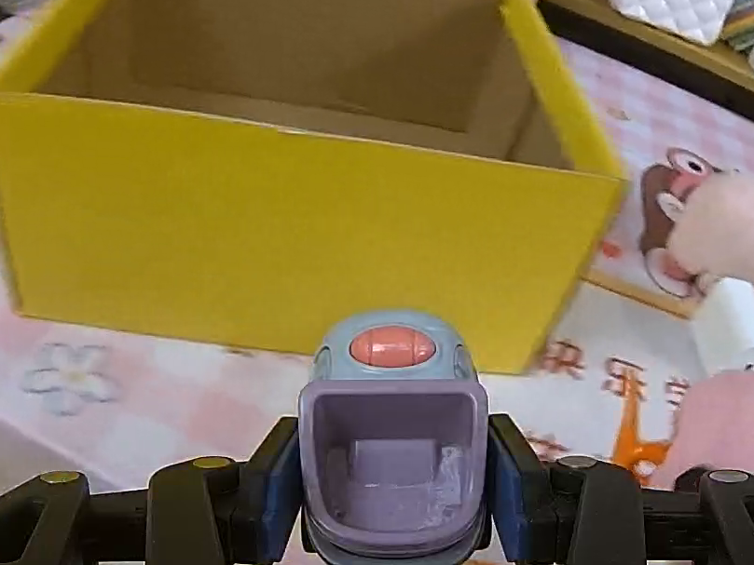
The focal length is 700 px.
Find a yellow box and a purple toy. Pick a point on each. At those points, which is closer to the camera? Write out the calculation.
Yellow box: pixel (294, 217), depth ~ 25.1 cm
Purple toy: pixel (391, 458), depth ~ 12.4 cm
Compare the depths: 12.4 < 25.1
Answer: purple toy
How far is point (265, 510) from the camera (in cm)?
9.8
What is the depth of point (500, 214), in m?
0.257
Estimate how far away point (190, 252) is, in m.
0.261
